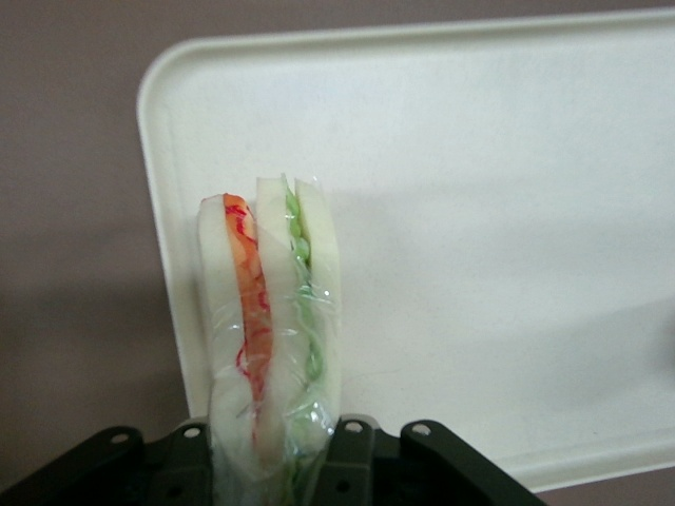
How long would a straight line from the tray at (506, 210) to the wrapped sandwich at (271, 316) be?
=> 0.154 meters or so.
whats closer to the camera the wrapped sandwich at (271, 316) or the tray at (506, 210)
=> The nearer one is the wrapped sandwich.
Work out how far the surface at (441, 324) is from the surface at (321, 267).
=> The distance is about 0.108 meters.
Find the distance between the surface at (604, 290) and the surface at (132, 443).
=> Just about 0.254 meters.
